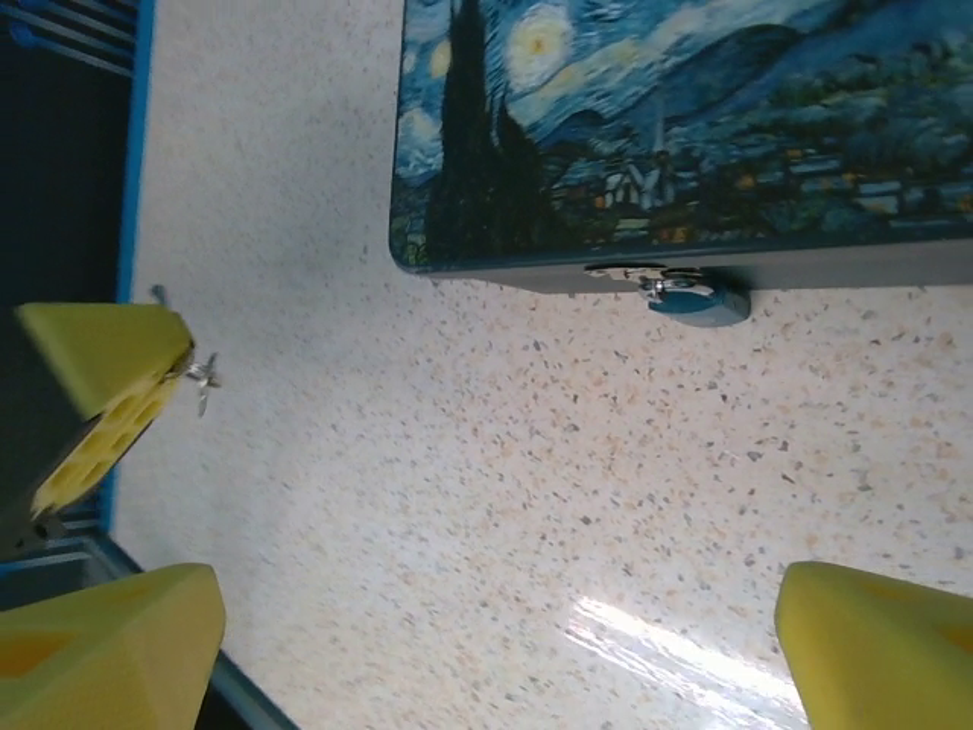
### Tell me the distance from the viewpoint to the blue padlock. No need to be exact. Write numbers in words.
eighteen centimetres

